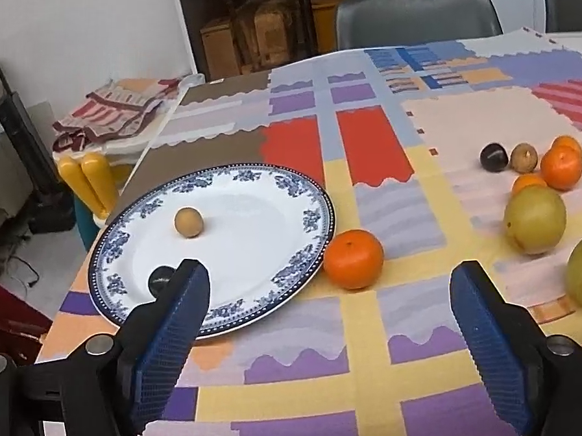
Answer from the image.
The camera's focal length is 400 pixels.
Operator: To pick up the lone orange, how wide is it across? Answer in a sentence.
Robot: The lone orange is approximately 1.6 inches in width.
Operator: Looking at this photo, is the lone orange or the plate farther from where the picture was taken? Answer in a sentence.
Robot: Comparing how far the lone orange and the plate are from the camera, the farther is the plate.
